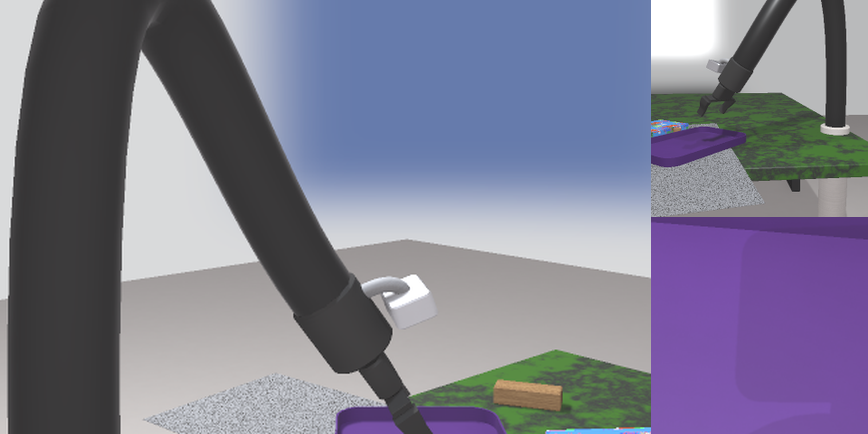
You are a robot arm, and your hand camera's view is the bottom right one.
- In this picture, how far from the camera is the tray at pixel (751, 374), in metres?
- about 0.202 m
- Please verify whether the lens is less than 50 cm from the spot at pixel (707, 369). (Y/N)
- Y
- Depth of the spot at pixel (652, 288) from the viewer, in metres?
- about 0.224 m
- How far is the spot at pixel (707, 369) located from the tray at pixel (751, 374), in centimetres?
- about 1.6 cm
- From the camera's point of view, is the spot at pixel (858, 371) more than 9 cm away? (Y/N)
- Y
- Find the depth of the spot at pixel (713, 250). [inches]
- about 8.9 in
